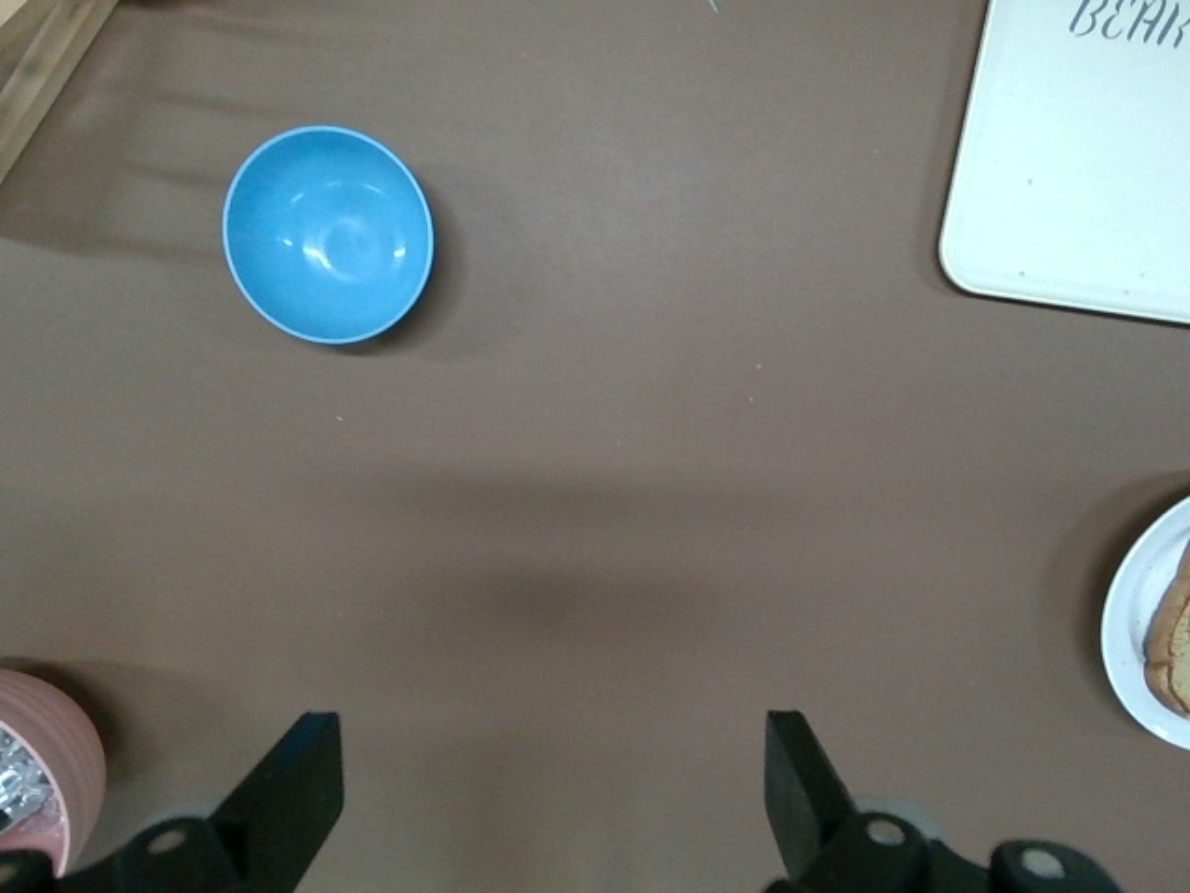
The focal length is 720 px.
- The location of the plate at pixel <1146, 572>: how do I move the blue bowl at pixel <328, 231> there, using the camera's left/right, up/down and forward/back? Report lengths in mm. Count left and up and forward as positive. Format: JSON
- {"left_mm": -599, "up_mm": -242, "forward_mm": 43}
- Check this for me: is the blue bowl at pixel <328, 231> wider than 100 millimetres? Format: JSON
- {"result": true}
